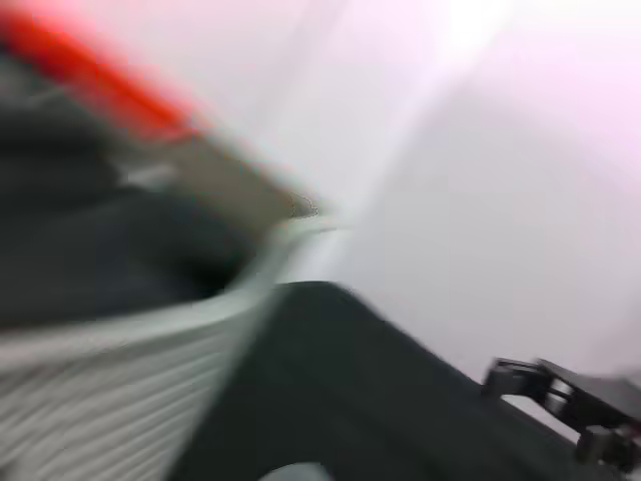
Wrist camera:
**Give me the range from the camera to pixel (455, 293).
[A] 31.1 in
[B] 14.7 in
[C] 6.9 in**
A

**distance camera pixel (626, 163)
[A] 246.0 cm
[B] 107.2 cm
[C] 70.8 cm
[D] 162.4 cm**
C

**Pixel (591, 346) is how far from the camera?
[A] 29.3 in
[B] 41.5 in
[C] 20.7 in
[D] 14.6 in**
A

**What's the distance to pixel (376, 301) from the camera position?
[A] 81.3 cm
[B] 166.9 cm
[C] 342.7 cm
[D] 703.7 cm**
A

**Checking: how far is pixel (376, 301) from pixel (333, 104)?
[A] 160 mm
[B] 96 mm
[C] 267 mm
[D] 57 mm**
C

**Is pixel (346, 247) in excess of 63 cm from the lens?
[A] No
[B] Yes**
B

